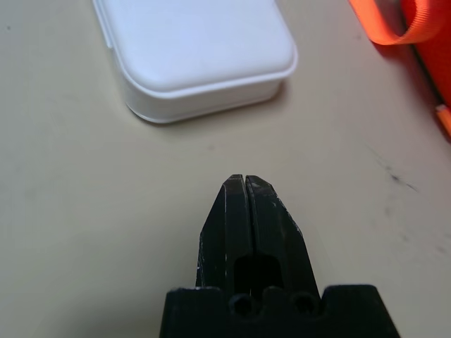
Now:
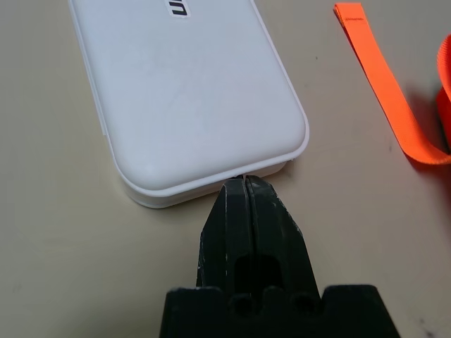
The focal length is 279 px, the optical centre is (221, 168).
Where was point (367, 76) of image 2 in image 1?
out of view
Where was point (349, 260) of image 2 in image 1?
[327, 124]
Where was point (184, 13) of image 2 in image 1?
out of view
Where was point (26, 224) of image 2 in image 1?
[53, 81]
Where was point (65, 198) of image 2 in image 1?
[83, 63]
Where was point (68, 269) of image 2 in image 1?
[94, 115]
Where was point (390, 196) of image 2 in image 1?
[360, 77]
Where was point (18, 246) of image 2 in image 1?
[49, 97]
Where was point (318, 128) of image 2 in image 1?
[295, 22]
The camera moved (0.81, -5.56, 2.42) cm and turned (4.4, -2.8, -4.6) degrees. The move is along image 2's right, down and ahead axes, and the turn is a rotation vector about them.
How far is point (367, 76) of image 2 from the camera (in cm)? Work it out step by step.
Match in image 1: out of view, so can't triangulate
Depth by eye ≈ 19.4 cm
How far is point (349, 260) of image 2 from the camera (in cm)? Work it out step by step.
Match in image 1: (327, 124)
Lens distortion: small
With the camera's turn undone = (327, 124) rotated by (-4.4, 2.8, 4.6) degrees = (344, 154)
Shift in y = 154 - 260 = -106 px
Pixels from centre = 154 - 168 = -14 px
Depth = (focal length * move down - pixels from centre * move ahead) / shift = (279 * (-5.56) - (-14) * 2.42) / (-106) = (-1551.24 - (-33.88)) / (-106) = -1517.36 / (-106) = 14.3 cm
